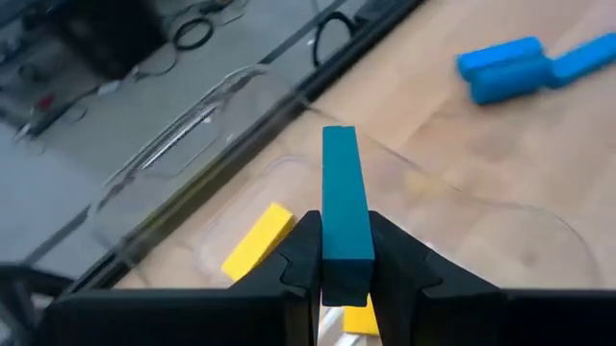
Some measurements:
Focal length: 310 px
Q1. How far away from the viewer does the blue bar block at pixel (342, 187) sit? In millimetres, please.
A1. That's 104 millimetres.

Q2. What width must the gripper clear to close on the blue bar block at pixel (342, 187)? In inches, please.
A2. 0.6 inches or so.

